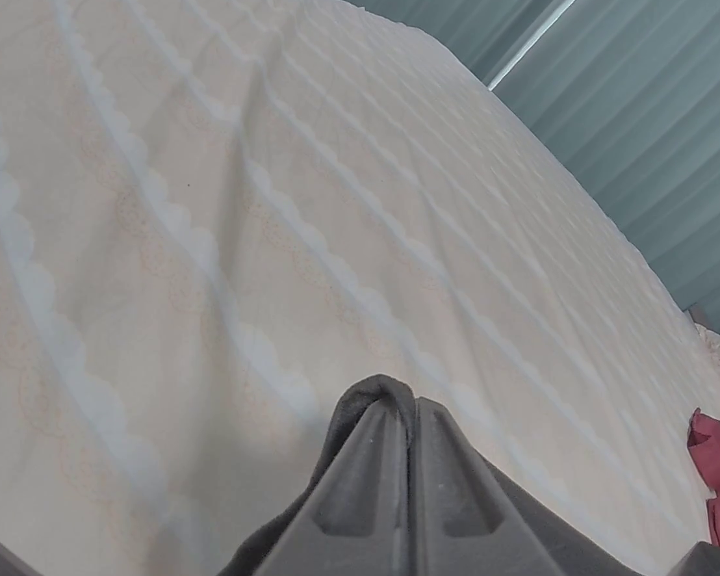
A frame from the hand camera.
1. Check the photo: how much farther is point x=411, y=21 than point x=453, y=149? No need to be exact.
about 76 cm
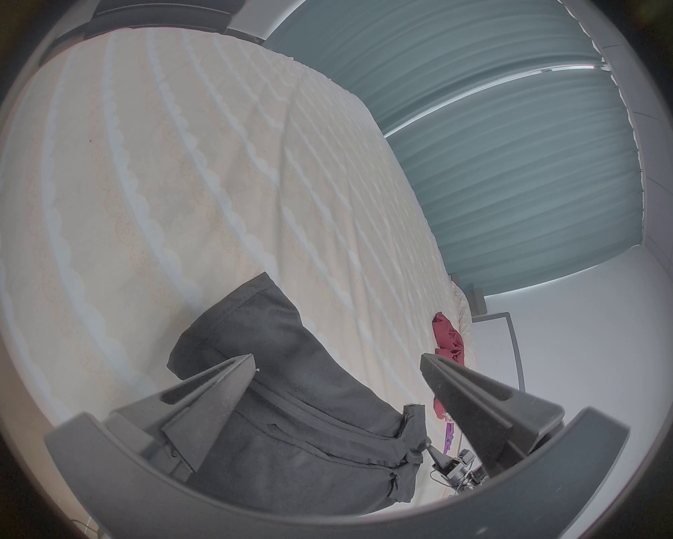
2. Check the photo: how much farther is point x=428, y=405 than point x=312, y=367? No need to be exact.
about 27 cm
